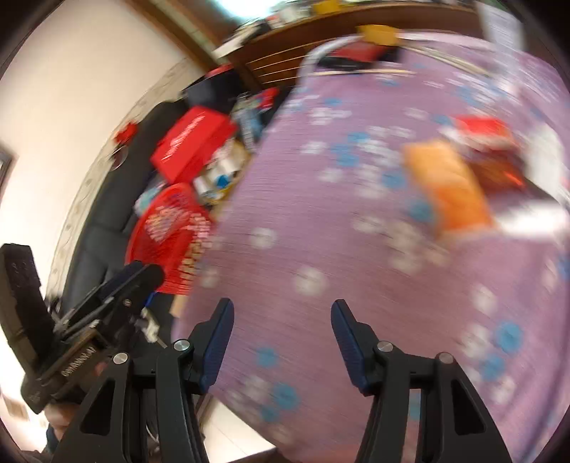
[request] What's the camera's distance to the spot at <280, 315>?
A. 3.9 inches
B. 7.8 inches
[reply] B
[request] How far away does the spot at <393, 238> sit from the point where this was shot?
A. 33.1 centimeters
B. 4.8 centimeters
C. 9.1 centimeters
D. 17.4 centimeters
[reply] D
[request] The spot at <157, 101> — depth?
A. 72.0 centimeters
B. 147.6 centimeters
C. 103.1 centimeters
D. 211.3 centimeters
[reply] C
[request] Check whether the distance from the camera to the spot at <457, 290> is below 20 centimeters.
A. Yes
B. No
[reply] A
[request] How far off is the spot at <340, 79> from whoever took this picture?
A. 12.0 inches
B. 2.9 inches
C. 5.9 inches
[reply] A
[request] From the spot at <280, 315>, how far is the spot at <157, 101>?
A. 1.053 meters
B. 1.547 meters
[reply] B
